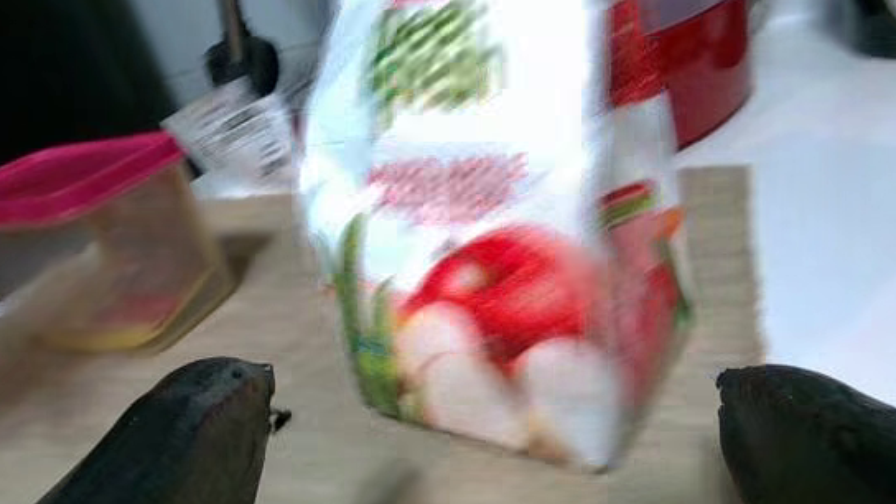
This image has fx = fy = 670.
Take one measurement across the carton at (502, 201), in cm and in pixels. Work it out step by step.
Real size: about 9.0 cm
Endpoints: (302, 201), (677, 201)
Size in the image = 677 - 302 = 375 px
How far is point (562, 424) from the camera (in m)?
0.145
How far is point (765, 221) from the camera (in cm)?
22.0
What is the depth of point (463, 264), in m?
0.141
